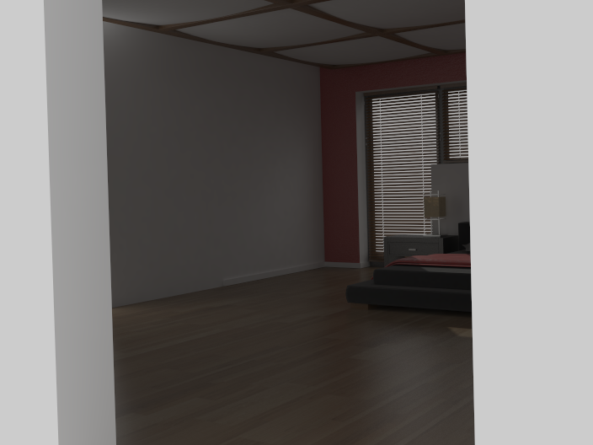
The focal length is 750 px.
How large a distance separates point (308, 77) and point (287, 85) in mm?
460

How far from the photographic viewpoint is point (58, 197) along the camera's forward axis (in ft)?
6.77

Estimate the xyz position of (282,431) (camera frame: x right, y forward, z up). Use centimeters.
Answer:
(-6, 309, -85)

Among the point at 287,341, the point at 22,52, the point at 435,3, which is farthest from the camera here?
the point at 435,3

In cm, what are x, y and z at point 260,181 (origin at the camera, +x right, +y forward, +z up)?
(-39, 815, 45)

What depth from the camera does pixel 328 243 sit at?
917 cm

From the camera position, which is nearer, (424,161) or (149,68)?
(149,68)

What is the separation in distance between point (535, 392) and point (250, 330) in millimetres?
4046

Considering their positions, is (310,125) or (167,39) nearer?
(167,39)

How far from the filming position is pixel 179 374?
161 inches

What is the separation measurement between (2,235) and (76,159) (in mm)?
316

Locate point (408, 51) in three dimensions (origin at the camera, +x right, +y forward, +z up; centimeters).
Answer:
(115, 764, 176)

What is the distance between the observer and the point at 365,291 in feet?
19.5

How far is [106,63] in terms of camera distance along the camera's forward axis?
6.40 meters

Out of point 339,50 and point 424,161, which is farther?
point 424,161

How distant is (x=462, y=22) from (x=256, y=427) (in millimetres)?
4362

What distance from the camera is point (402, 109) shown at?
8.68 meters

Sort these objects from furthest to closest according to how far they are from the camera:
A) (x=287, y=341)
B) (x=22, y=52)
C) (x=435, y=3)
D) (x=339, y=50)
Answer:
1. (x=339, y=50)
2. (x=435, y=3)
3. (x=287, y=341)
4. (x=22, y=52)

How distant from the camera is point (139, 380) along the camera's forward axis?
399cm

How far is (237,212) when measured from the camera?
25.7ft

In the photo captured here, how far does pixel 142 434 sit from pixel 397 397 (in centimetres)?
118

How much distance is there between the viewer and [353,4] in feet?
18.3

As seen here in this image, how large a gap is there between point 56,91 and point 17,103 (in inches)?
5.4
